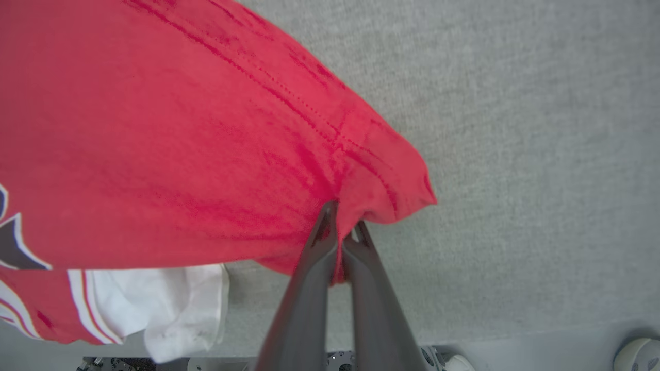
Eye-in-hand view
(1) Depth estimate for point column 99, row 120, please. Round it.
Solution: 12cm
(2) Depth of point column 284, row 192 from the viewer? Round it.
Solution: 12cm
(3) distance camera point column 226, row 234
Round it.
Solution: 12cm
(4) the camera and point column 50, row 101 more than 7cm apart? Yes or no?
Solution: yes
